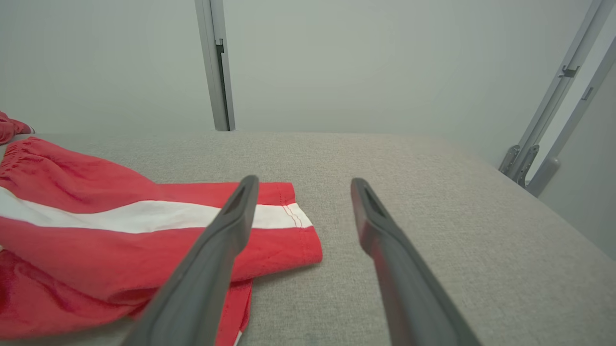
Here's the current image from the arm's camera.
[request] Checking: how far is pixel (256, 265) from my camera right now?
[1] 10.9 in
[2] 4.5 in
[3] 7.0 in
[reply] [3]
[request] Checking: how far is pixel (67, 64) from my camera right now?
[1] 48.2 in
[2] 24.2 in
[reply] [2]
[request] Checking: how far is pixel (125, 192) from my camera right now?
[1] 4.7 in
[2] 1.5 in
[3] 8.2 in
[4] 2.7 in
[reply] [3]
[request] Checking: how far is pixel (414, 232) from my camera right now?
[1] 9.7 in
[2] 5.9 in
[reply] [1]
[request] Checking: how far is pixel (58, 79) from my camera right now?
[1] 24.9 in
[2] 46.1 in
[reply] [1]
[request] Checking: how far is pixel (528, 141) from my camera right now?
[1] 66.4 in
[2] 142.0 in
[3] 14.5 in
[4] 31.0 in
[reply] [4]
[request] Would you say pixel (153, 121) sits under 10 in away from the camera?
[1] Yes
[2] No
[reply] [2]
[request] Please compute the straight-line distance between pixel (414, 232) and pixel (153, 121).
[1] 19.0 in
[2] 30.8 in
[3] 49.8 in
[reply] [2]
